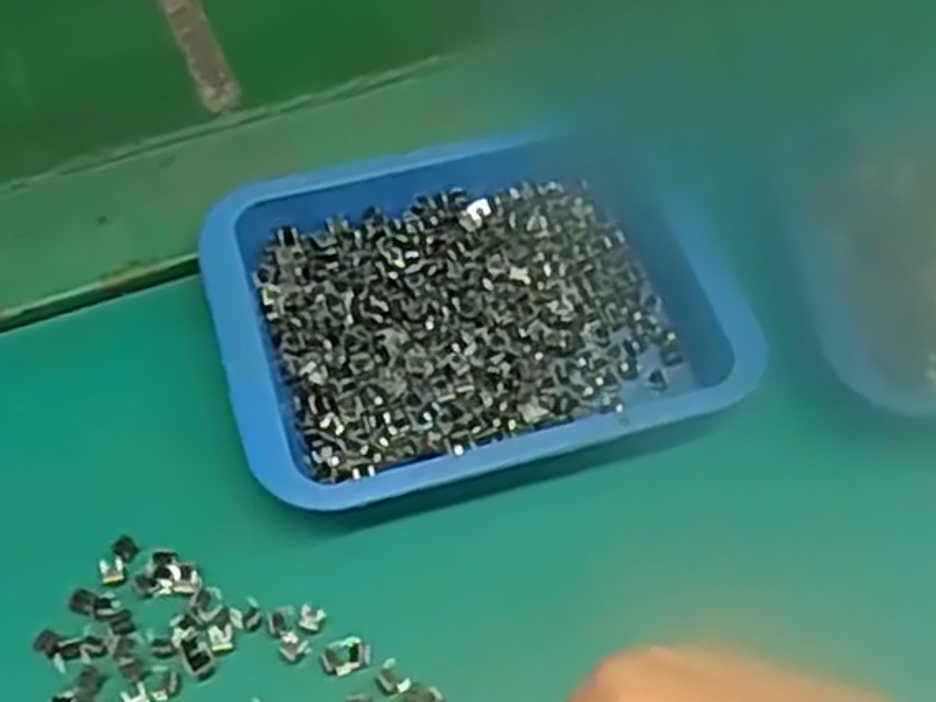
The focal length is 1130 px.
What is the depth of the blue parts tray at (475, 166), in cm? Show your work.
Edges: (232, 408), (736, 282)
Actual span ≈ 16.5 cm
Apparent span = √((736 − 232)² + (408 − 282)²) = 520 px
Distance from the camera = focal length × actual span / apparent span = 1130 × 16.5 / 520 = 35.9 cm
